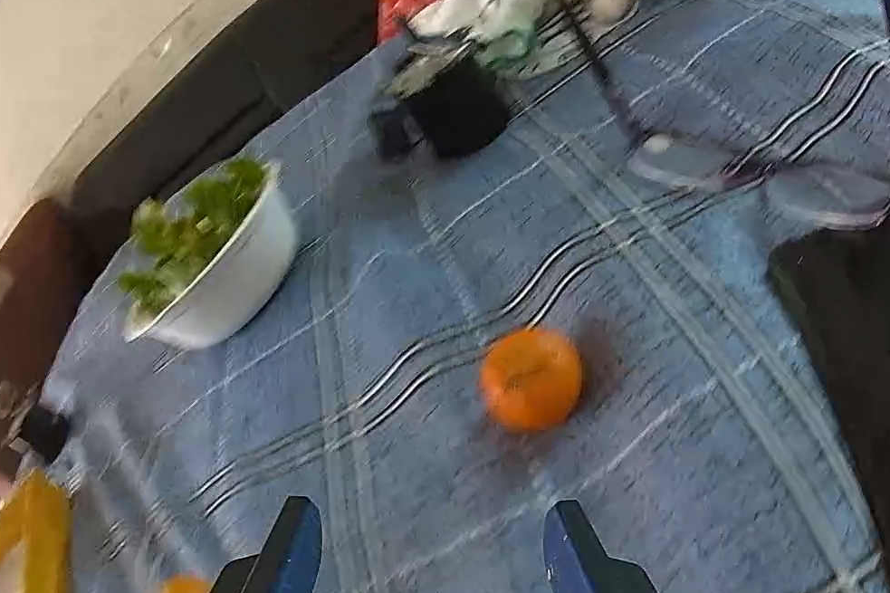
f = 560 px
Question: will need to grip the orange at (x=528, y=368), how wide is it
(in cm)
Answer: The breadth of the orange at (x=528, y=368) is about 3 cm.

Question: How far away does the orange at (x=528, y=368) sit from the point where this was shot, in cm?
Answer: From the lens, the orange at (x=528, y=368) is about 18 cm away.

